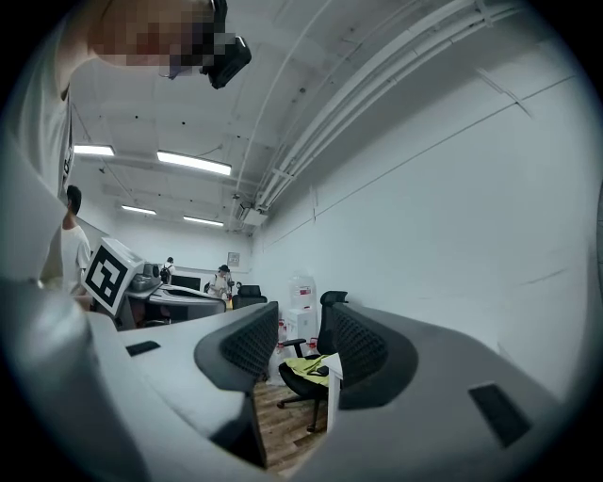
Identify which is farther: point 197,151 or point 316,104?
point 197,151

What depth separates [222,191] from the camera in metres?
3.695

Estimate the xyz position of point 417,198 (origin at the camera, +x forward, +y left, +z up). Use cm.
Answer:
(91.4, -89.5, 30.0)

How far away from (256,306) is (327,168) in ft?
7.446

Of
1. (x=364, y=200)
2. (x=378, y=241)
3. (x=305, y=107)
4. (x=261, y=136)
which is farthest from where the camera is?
(x=261, y=136)

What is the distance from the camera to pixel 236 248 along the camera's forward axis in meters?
5.817

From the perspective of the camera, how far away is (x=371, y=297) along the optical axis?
116.6cm

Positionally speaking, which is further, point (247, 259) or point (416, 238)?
point (247, 259)

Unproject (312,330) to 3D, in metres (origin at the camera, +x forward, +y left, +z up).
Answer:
(1.684, -0.124, -1.255)

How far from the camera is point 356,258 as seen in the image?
139.3 cm

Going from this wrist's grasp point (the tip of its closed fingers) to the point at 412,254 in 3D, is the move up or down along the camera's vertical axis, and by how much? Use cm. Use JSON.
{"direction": "down", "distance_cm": 8.4}

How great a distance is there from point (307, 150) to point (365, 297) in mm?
1812

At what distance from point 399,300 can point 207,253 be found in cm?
625.9

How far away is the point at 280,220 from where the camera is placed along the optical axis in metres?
3.468

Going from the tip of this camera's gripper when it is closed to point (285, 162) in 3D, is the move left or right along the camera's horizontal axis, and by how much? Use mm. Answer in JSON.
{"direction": "left", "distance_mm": 247}

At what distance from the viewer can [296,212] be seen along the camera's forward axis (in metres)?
2.772

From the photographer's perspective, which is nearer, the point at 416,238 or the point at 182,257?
the point at 416,238

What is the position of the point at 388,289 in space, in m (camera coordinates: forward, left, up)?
(1.040, -0.712, -0.441)

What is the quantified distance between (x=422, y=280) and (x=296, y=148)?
6.205ft

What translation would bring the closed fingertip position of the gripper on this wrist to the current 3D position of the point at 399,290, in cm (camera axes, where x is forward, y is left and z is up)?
(84.7, -76.8, -37.2)

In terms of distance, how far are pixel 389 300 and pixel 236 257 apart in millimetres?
5955

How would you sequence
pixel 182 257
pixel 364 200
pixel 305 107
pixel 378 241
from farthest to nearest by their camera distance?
pixel 182 257 → pixel 305 107 → pixel 364 200 → pixel 378 241

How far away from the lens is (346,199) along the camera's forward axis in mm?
1633

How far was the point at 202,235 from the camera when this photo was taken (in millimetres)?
5152

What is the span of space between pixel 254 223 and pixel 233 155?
2135mm

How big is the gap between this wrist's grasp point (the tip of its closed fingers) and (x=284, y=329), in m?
2.561

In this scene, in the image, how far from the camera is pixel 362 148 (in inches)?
57.88
